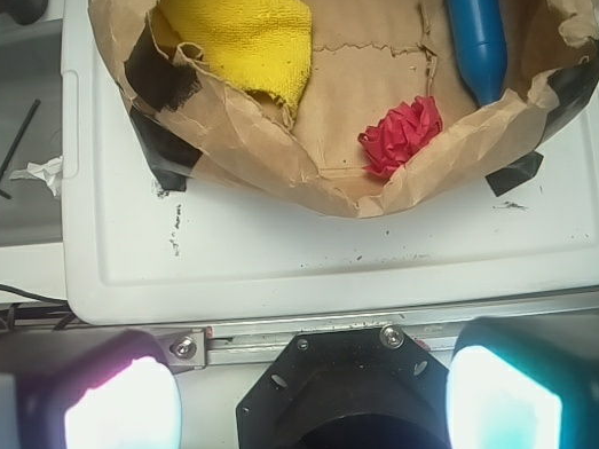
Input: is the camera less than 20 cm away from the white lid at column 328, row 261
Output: No
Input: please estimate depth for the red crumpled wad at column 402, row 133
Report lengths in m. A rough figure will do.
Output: 0.22 m
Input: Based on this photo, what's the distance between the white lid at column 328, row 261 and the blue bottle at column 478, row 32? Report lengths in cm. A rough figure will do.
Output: 18 cm
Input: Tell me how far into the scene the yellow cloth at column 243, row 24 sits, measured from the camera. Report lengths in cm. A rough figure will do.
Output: 25 cm
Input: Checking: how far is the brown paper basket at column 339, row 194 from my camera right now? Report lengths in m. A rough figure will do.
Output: 0.13 m
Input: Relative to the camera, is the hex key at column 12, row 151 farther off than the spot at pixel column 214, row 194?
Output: Yes
